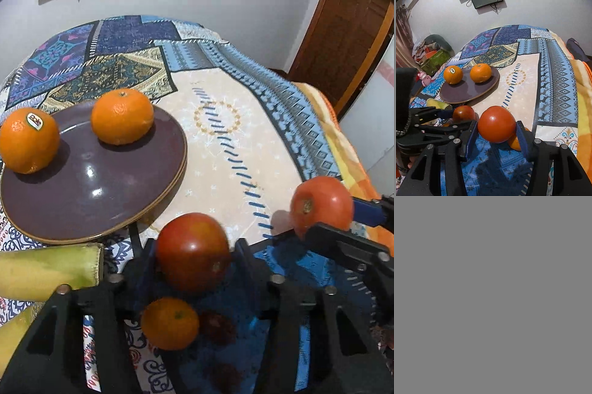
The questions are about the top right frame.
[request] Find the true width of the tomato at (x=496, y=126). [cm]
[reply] About 4.5 cm.
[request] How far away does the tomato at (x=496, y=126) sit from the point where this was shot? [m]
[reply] About 0.100 m.
